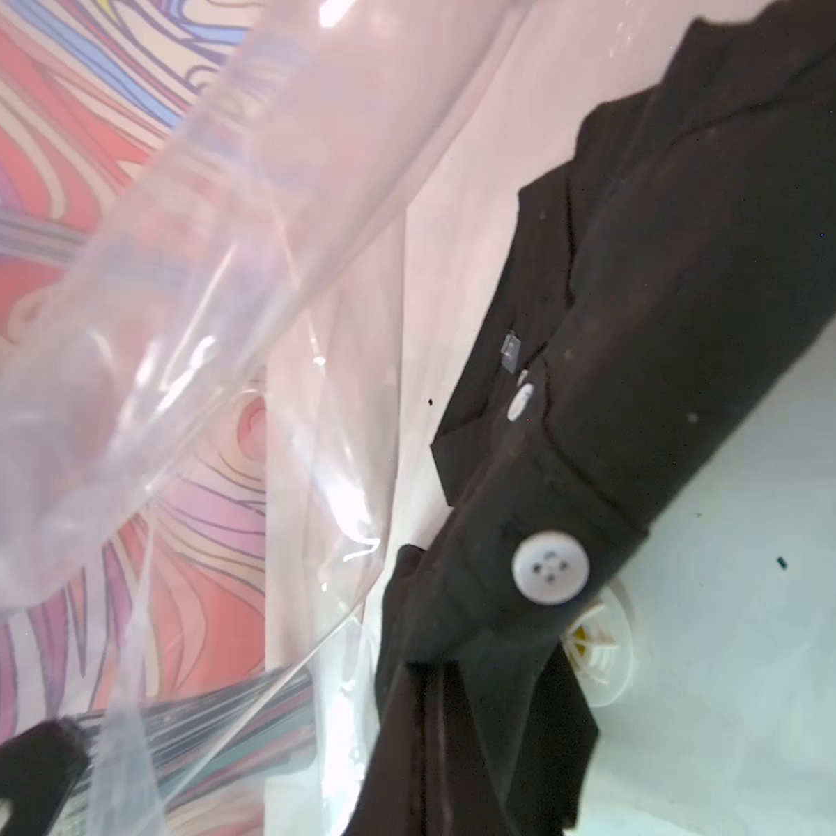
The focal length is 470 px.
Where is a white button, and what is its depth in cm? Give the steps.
Location: (549, 567)
Endpoints: (515, 585), (585, 550)
Apparent size = √((585 − 515)² + (585 − 550)²) = 78 px
Real size ≈ 1.2 cm
Distance from the camera = focal length × real size / apparent size = 470 × 1.2 / 78 = 7.2 cm
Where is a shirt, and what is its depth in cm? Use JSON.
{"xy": [689, 289], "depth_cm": 5.7}
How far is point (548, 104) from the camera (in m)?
0.288
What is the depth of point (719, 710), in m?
0.178
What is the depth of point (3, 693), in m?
0.466
